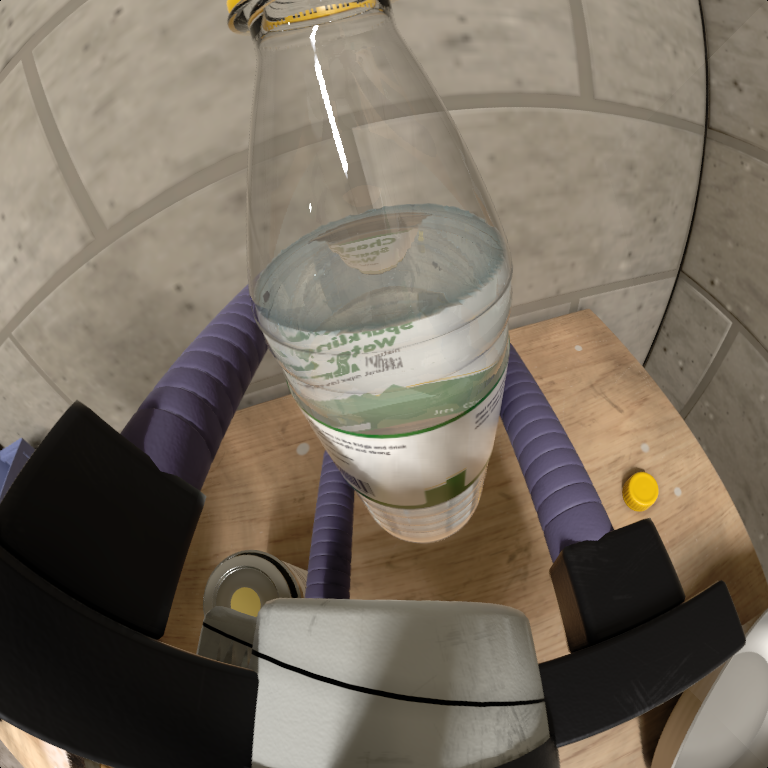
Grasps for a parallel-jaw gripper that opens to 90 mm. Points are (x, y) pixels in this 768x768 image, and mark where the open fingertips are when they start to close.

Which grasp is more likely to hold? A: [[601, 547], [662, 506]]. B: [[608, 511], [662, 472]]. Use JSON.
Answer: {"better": "B", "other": "slips"}

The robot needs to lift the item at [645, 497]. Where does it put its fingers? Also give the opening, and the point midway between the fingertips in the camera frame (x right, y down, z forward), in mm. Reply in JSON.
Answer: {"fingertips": [[620, 470], [655, 516]], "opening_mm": 52, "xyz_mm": [207, 89, 200]}

